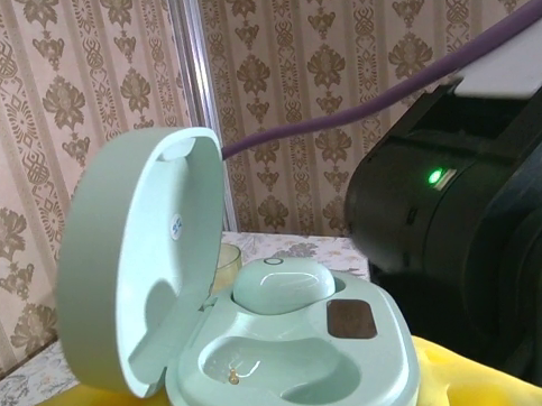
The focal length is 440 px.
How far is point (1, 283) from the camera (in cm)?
52.6
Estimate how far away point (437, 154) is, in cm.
14.7
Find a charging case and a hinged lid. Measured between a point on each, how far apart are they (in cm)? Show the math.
Charging case: at (306, 390), depth ≈ 6.7 cm
Hinged lid: at (143, 232), depth ≈ 7.6 cm
Difference across the image ≈ 3.7 cm
Depth difference = 7.6 - 6.7 = 0.9 cm
Distance = sqrt(difference across the image^2 + depth difference^2) = sqrt(3.7^2 + 0.9^2) = 3.8 cm
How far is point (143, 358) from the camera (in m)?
0.070
